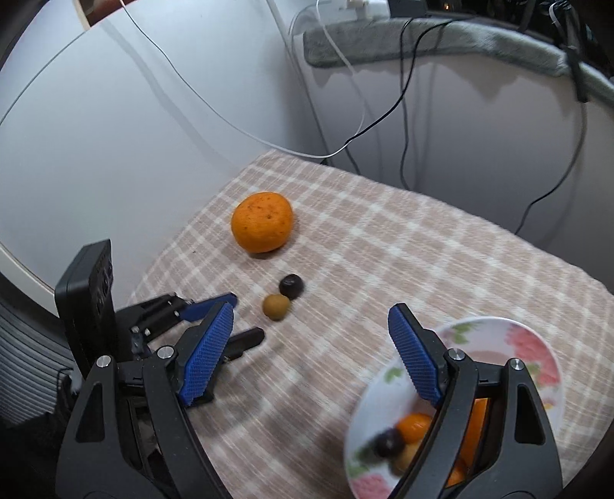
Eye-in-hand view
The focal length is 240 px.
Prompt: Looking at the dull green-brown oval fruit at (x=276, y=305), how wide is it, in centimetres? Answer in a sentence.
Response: The width of the dull green-brown oval fruit at (x=276, y=305) is 2.5 cm.

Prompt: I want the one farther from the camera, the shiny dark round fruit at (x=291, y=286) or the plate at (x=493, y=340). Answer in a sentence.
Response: Given the shiny dark round fruit at (x=291, y=286) and the plate at (x=493, y=340), the farther one from the lens is the shiny dark round fruit.

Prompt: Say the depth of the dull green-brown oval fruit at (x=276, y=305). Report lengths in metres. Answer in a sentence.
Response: The range from the camera to the dull green-brown oval fruit at (x=276, y=305) is 0.212 m.

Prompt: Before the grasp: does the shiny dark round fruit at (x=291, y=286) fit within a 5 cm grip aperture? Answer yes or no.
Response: Yes.

